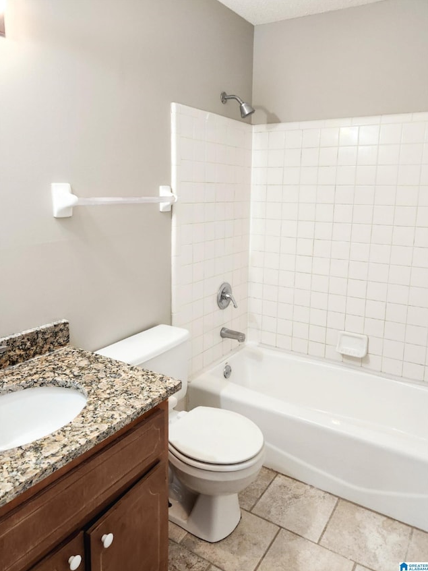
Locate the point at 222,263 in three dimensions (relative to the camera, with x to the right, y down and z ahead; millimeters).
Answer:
(52, -127, 2635)

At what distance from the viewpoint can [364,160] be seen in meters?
2.45

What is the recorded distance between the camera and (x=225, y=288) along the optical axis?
2.66 meters

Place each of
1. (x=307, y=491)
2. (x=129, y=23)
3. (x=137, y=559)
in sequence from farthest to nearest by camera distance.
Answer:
(x=307, y=491) → (x=129, y=23) → (x=137, y=559)

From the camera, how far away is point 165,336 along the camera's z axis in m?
2.02

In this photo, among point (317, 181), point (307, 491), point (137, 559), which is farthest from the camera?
point (317, 181)

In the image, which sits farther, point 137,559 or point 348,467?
point 348,467

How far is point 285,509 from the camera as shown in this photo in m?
2.06

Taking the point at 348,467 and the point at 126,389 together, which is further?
the point at 348,467

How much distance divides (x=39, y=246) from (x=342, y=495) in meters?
1.76

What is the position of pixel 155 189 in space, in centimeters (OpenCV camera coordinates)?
(-27, -44, 206)

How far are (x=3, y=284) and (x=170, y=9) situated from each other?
56.4 inches

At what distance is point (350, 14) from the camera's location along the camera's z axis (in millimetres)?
2382

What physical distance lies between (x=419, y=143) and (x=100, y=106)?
1.60 meters

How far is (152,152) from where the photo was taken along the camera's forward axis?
6.60 feet

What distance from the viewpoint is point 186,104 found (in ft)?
7.15

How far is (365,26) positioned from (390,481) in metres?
2.27

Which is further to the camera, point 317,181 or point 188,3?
point 317,181

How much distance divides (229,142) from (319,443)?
66.1 inches

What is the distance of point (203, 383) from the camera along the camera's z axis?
2.39 meters

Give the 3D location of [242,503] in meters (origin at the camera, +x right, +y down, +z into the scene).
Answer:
(0.13, 1.02, 2.10)

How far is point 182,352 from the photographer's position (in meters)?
2.06

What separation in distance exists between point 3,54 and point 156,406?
1151mm
